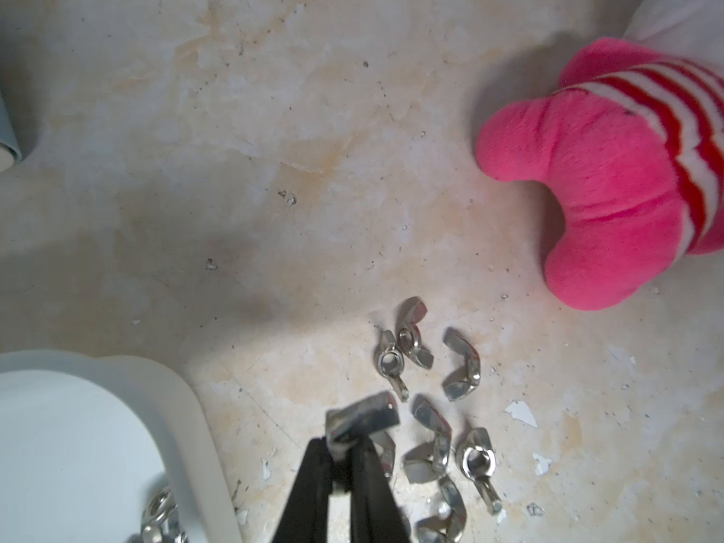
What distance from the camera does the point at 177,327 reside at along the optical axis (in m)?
0.166

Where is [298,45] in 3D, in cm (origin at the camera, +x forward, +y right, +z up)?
(18.6, -3.7, 12.3)

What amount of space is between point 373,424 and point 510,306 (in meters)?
0.133

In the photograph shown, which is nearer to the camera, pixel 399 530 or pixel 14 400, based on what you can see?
pixel 399 530

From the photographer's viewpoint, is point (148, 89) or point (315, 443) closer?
point (315, 443)

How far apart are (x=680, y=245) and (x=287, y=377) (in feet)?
0.604

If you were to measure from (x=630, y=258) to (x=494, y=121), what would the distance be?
0.089m

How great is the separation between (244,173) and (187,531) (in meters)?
0.149

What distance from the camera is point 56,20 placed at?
16.7 cm

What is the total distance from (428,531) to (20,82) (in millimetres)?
309

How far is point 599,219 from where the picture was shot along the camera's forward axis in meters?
0.148

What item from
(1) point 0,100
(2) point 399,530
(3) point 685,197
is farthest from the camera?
(1) point 0,100

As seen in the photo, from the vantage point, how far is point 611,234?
14.6 cm

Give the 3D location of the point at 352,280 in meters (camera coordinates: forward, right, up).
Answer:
(0.181, -0.006, -0.005)

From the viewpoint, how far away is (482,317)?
0.191 meters

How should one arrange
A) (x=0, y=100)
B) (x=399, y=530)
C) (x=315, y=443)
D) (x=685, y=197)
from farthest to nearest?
(x=0, y=100) → (x=685, y=197) → (x=315, y=443) → (x=399, y=530)

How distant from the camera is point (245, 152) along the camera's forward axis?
178 millimetres

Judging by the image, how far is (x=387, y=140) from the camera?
190 millimetres

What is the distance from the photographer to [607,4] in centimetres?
22.1

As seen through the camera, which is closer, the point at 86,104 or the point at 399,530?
the point at 399,530

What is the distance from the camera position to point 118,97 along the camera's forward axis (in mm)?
170

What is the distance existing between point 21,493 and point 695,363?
0.373 metres

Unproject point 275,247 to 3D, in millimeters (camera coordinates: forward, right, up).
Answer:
(177, -48, 12)
